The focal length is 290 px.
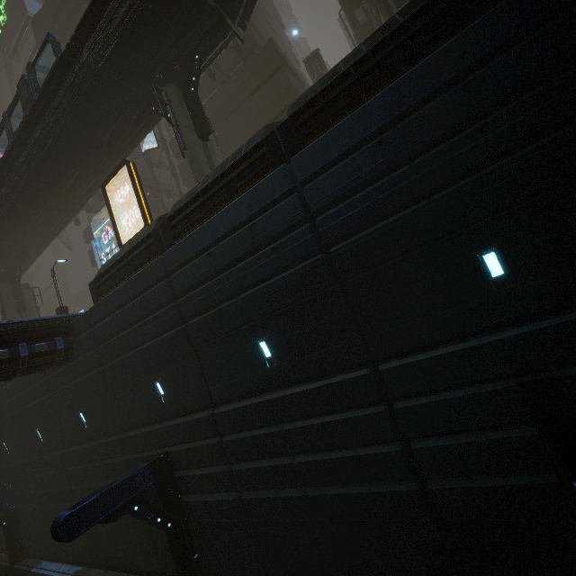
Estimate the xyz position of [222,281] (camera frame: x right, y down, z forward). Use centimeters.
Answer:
(-212, -22, 937)

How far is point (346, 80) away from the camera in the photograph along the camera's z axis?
7590mm

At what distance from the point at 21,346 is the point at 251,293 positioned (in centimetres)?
1130

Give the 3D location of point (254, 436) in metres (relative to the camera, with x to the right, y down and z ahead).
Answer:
(-1.06, 4.64, 9.03)

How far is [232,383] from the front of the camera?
9.65m

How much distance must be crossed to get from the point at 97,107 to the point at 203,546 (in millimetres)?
22053

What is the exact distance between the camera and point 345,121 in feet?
23.4

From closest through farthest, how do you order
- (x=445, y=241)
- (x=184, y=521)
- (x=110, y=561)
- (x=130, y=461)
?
(x=445, y=241) < (x=184, y=521) < (x=130, y=461) < (x=110, y=561)

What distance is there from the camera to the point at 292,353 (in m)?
8.45

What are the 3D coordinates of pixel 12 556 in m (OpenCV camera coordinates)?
(-17.76, 17.30, 18.55)

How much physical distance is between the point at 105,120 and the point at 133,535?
2203 cm

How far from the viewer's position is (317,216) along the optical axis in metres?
7.86

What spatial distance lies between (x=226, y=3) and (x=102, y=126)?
32.4 feet

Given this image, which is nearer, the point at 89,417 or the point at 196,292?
the point at 196,292

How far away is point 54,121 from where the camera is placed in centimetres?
1639

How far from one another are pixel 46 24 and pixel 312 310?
5304 cm

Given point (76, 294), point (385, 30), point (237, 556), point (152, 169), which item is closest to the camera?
point (385, 30)

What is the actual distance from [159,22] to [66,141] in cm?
926

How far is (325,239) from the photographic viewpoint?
7.55 meters

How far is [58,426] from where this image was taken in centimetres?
1617

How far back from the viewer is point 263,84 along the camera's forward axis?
22.3m

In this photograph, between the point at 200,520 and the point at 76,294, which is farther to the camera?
the point at 76,294

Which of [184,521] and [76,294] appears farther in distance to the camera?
[76,294]
